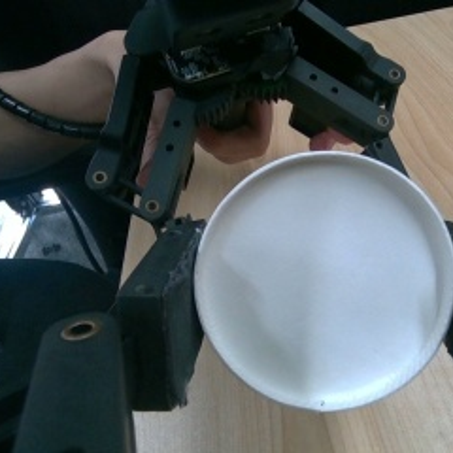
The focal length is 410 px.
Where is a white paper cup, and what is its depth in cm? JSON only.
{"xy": [325, 270], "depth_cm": 8.7}
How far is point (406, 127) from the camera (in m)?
0.324
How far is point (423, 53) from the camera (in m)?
0.402
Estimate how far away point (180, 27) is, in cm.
15.2
